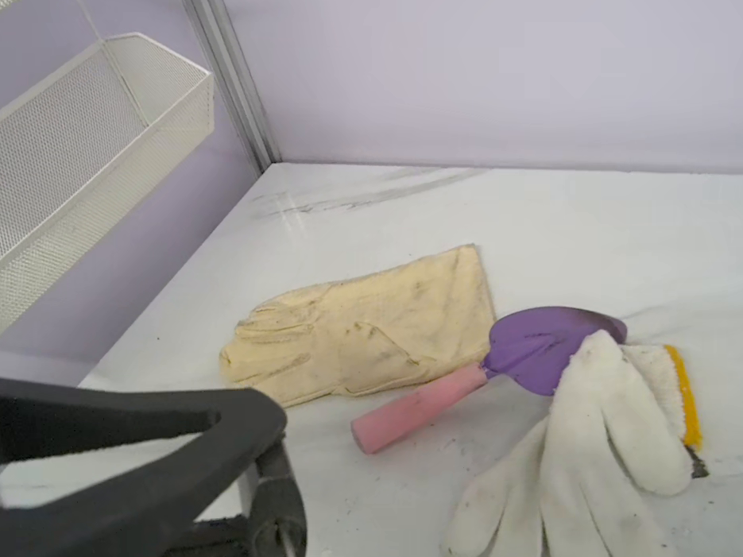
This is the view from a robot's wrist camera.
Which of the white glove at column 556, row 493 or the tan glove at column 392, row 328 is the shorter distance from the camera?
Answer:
The nearer one is the white glove.
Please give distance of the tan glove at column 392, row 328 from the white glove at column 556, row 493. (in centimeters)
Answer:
~19.2 centimeters
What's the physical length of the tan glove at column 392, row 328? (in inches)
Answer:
I'd put the tan glove at column 392, row 328 at 9.6 inches.
